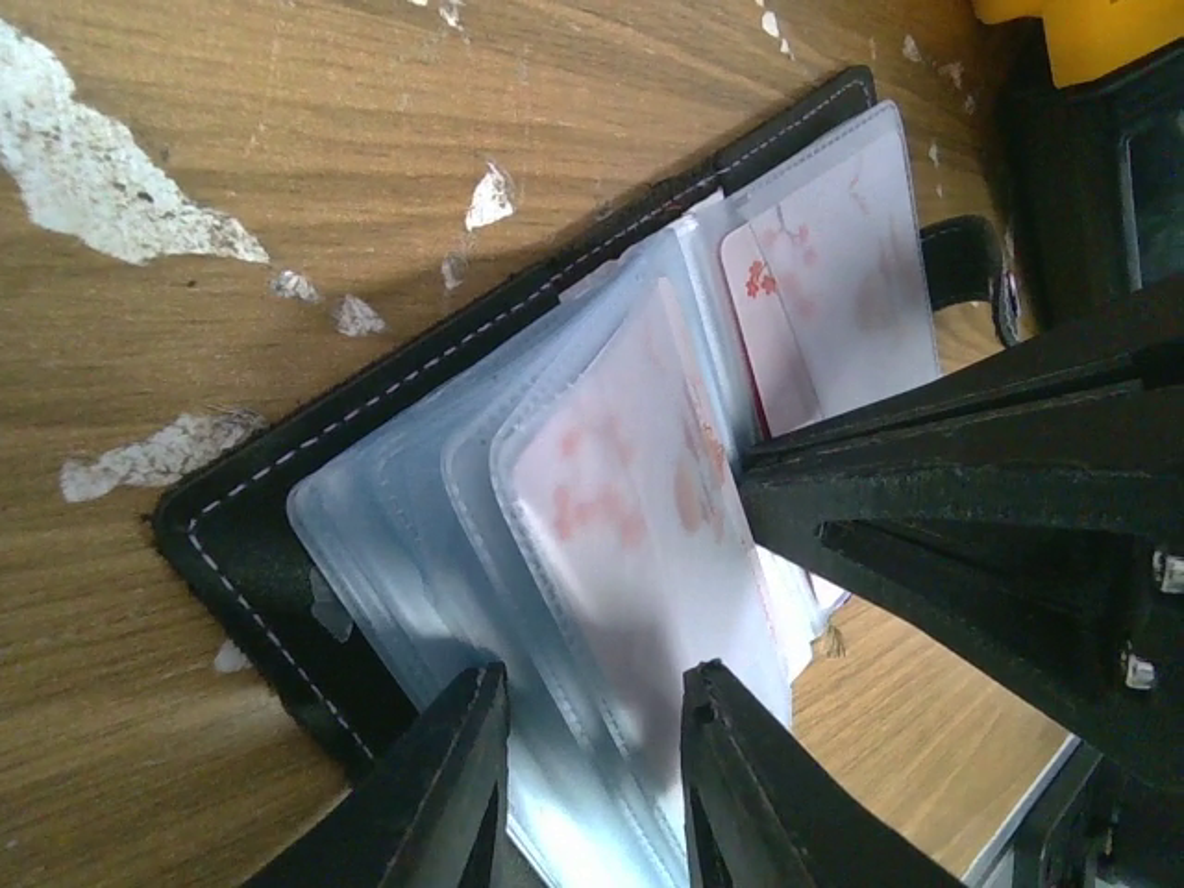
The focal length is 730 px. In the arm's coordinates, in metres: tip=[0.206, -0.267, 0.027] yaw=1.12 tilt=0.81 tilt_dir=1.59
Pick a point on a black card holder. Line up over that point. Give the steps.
Black card holder: at (224, 531)
Where the gripper would land: (595, 711)
Gap right in the image ~ -0.039 m
Gap up in the image ~ 0.029 m
Image right, in the arm's axes = (cos(yaw), sin(yaw)) = (cos(1.12), sin(1.12)) = (0.436, 0.900)
Image up, in the arm's axes = (-sin(yaw), cos(yaw)) = (-0.900, 0.436)
Move = gap right * image right + gap up * image up = -0.039 * (0.436, 0.900) + 0.029 * (-0.900, 0.436) = (-0.043, -0.022) m
New position = tip + move = (0.206, -0.267) + (-0.043, -0.022) = (0.163, -0.289) m
Length of the move = sqrt((-0.043)**2 + (-0.022)**2) = 0.048 m
Lined up to begin with (within 0.02 m)? 0.048 >= 0.02, so no
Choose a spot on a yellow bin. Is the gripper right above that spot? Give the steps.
Yellow bin: at (1096, 37)
Where the gripper would land: (595, 711)
Gap right in the image ~ 0.131 m
Gap up in the image ~ 0.115 m
Image right, in the arm's axes = (cos(yaw), sin(yaw)) = (cos(1.12), sin(1.12)) = (0.436, 0.900)
Image up, in the arm's axes = (-sin(yaw), cos(yaw)) = (-0.900, 0.436)
Move = gap right * image right + gap up * image up = 0.131 * (0.436, 0.900) + 0.115 * (-0.900, 0.436) = (-0.046, 0.168) m
New position = tip + move = (0.206, -0.267) + (-0.046, 0.168) = (0.160, -0.099) m
Length of the move = sqrt((-0.046)**2 + 0.168**2) = 0.174 m
Lined up (within 0.02 m)? 0.174 >= 0.02, so no
